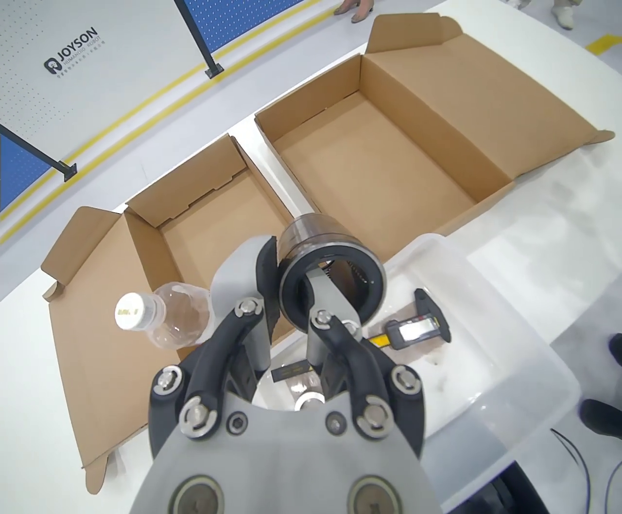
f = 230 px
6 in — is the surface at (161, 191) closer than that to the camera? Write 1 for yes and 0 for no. 0
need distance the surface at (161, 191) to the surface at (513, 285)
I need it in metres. Roughly 0.540 m.
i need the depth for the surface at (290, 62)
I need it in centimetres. Depth: 171.8 cm.
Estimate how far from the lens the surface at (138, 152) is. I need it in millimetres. It's 1720 mm away.
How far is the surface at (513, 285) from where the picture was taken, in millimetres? It's roughly 293 mm from the lens.
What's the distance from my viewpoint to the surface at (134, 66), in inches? The depth is 61.4 in.
